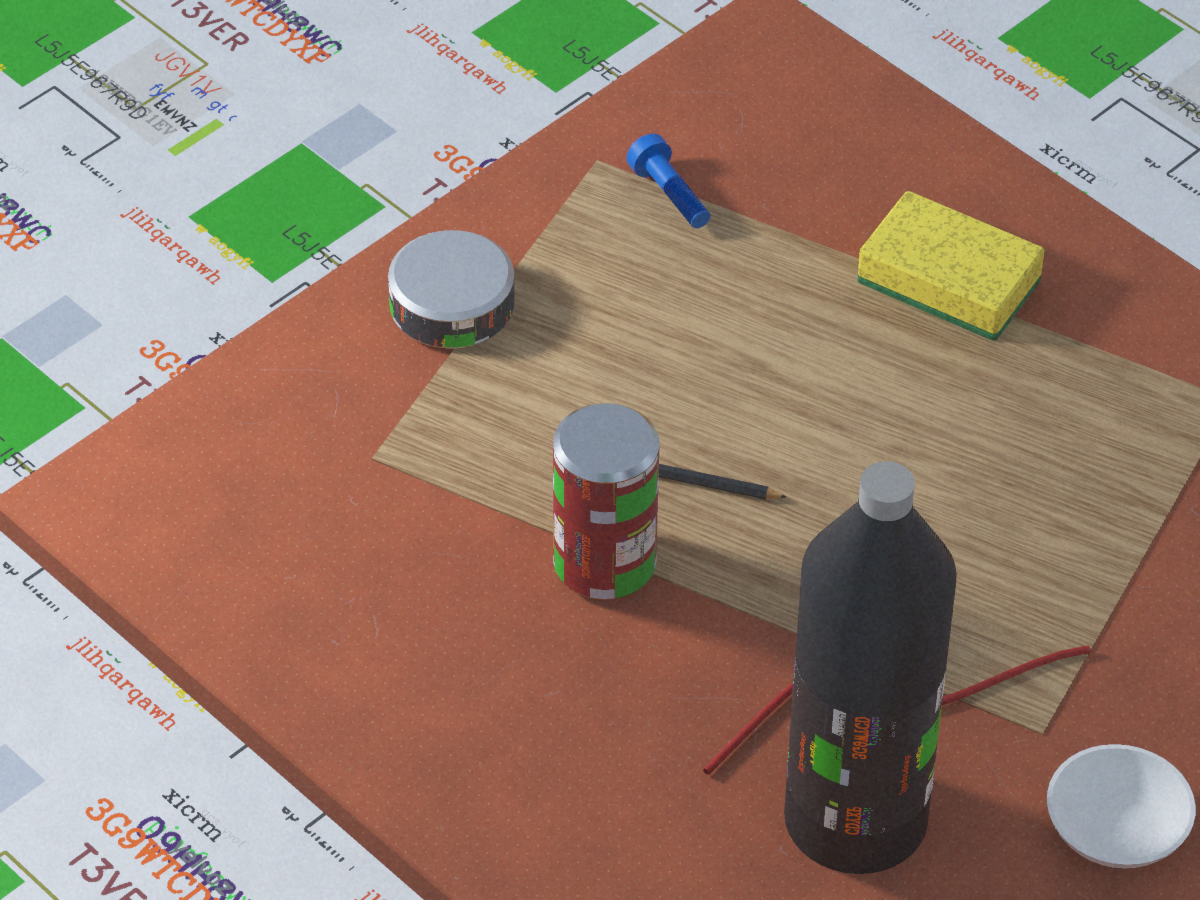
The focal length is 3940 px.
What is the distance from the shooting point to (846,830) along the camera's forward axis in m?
2.342

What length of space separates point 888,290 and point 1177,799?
46.1 centimetres

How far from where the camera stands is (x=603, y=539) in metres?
2.461

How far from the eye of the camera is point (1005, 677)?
8.093ft

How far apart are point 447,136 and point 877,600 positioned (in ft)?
6.329

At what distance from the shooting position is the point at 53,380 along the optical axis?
3.825 metres

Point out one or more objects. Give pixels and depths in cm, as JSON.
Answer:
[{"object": "can", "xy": [605, 500], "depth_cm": 243.3}, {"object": "pencil", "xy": [718, 482], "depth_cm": 256.6}]

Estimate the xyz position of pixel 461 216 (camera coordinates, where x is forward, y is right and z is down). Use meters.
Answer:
(2.739, -0.096, -0.163)

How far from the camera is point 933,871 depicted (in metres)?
2.376

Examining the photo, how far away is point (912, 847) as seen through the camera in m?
2.378

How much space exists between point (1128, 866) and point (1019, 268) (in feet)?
1.592

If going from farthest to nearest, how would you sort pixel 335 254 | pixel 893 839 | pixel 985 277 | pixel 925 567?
pixel 335 254
pixel 985 277
pixel 893 839
pixel 925 567

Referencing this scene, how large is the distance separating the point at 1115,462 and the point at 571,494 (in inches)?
15.27

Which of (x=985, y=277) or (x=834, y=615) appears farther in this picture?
(x=985, y=277)

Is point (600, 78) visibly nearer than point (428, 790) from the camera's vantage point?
No

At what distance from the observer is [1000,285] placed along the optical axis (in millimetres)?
2652

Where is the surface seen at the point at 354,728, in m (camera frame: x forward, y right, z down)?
(2.444, -0.152, 0.173)

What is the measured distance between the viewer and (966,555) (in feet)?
8.325
